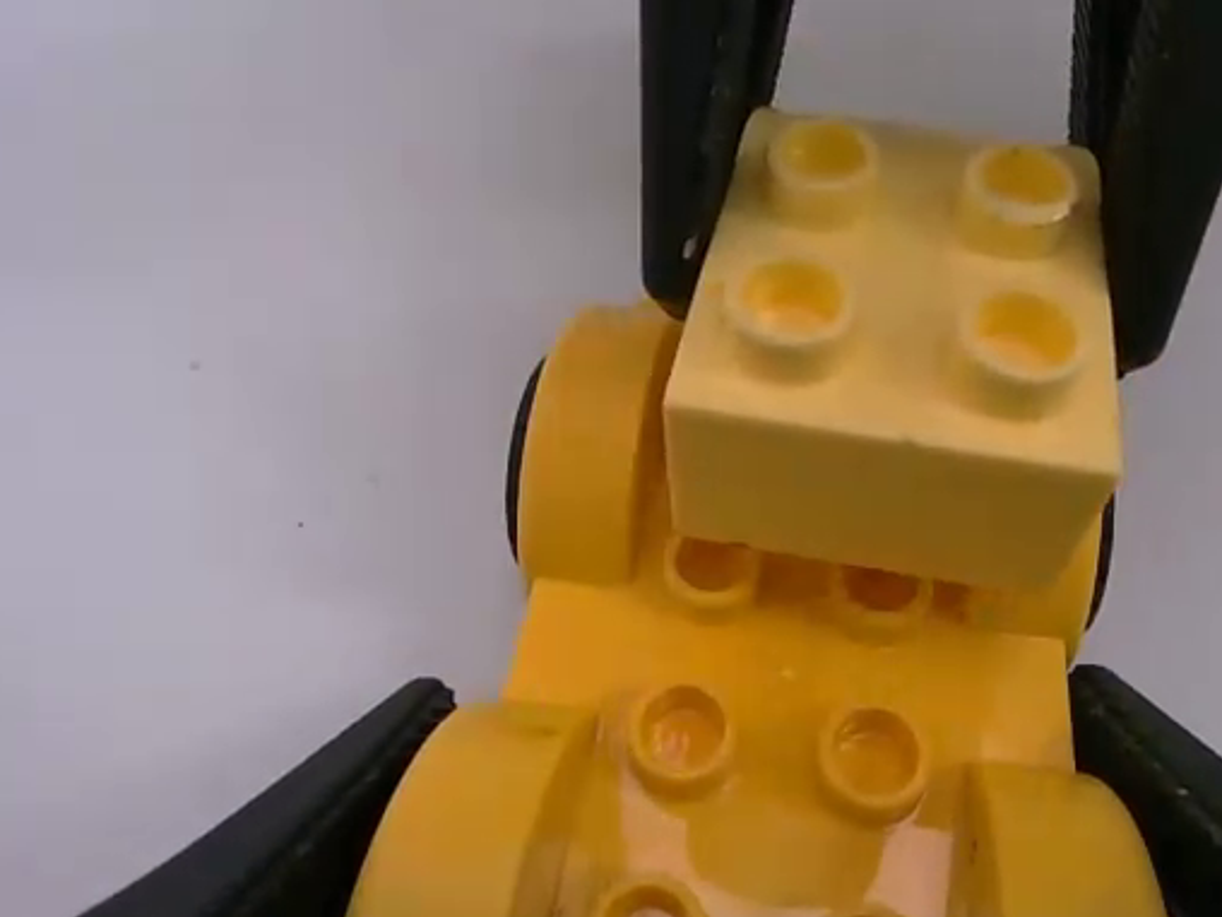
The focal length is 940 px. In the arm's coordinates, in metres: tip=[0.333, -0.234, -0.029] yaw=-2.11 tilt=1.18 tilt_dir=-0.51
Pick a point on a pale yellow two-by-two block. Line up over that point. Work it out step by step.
Pale yellow two-by-two block: at (898, 268)
Spot straight below the gripper: (754, 725)
Error right in the picture ≈ 0.015 m
Error up in the picture ≈ 0.020 m
Picture right, in the arm's axes = (cos(yaw), sin(yaw)) = (cos(-2.11), sin(-2.11)) = (-0.513, -0.858)
Picture up, in the arm's axes = (-sin(yaw), cos(yaw)) = (0.858, -0.513)
Move = error right · picture right + error up · picture up = 0.015 · (-0.513, -0.858) + 0.020 · (0.858, -0.513) = (0.009, -0.023) m
New position = tip + move = (0.333, -0.234) + (0.009, -0.023) = (0.342, -0.257) m
Length of the move = √(0.009² + (-0.023)²) = 0.025 m
Lined up to begin with (within 0.02 m)? 0.025 ≥ 0.02, so no
